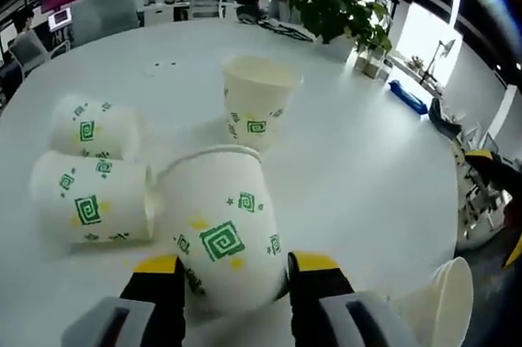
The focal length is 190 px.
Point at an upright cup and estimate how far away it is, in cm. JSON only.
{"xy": [257, 109], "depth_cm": 15.8}
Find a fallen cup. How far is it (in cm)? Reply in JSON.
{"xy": [221, 224], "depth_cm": 8.5}
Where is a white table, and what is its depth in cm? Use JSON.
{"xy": [368, 155], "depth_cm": 22.6}
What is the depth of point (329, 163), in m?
0.21
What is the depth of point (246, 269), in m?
0.08
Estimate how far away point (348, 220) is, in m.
0.16
